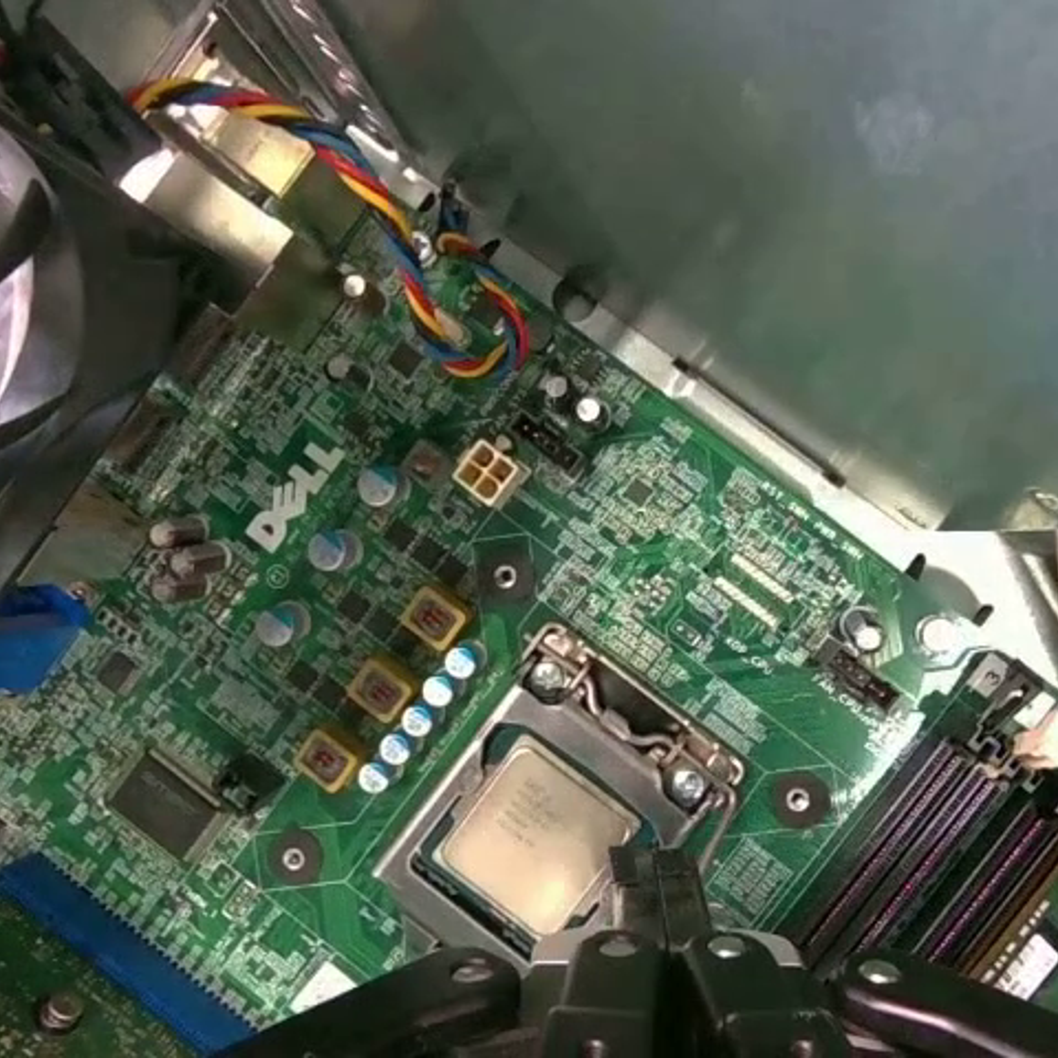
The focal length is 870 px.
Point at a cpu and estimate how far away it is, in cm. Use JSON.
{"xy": [536, 823], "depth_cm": 17.6}
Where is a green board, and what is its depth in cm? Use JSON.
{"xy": [622, 519], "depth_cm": 18.1}
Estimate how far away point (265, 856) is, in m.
0.185
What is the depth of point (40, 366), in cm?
12.8
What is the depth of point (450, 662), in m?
0.175
